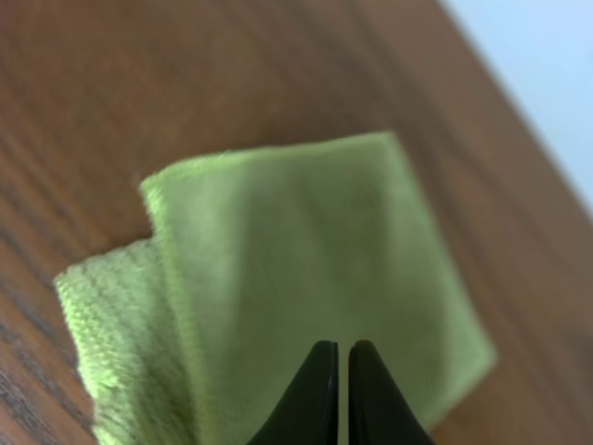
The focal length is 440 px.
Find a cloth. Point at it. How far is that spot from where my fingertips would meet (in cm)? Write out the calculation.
Where the fingertips would meet: pixel (337, 364), depth ~ 9.5 cm
Cloth: pixel (293, 256), depth ~ 18.7 cm
Forward = object depth - fingertip depth = 18.7 - 9.5 = 9.2 cm
Right of the fingertips ~ -2.0 cm
Down from the fingertips ~ -1.4 cm
Straight-line distance = sqrt(forward**2 + right**2 + down**2) = sqrt(9.2**2 + (-2.0)**2 + (-1.4)**2) = 9.5 cm
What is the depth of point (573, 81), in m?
0.296
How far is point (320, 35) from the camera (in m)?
0.239
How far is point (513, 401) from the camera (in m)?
0.241
